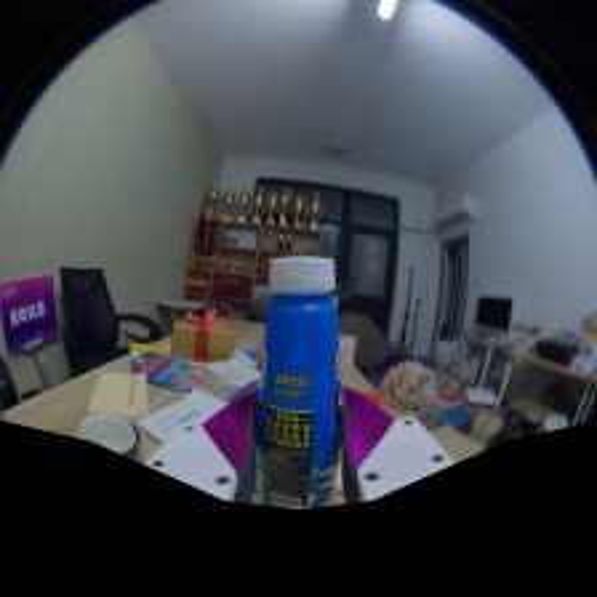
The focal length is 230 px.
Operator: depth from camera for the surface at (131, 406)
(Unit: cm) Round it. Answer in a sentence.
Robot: The surface at (131, 406) sits 32 cm from the camera.
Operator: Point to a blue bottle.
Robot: (299, 374)
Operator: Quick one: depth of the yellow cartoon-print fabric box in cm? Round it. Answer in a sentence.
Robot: This photo doesn't show any yellow cartoon-print fabric box.
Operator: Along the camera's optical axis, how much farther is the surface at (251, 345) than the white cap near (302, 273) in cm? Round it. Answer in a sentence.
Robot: The surface at (251, 345) is farther from the camera than the white cap near (302, 273) by 92 cm.
